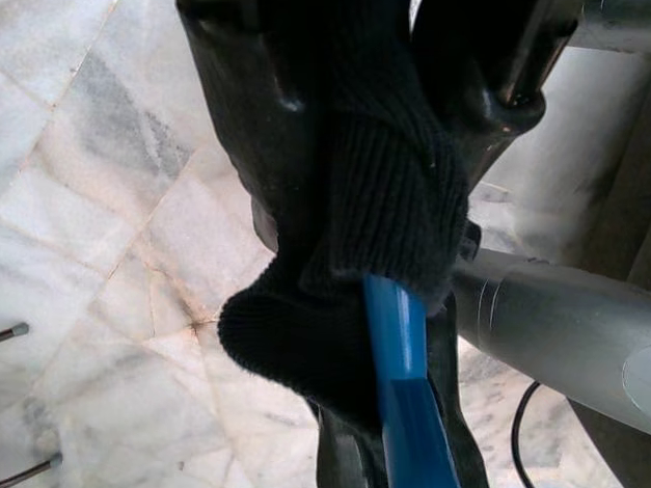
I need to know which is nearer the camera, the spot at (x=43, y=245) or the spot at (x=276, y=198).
The spot at (x=276, y=198)
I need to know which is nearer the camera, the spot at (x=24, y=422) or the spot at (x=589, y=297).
The spot at (x=589, y=297)
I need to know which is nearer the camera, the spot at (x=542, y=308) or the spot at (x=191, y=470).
The spot at (x=542, y=308)
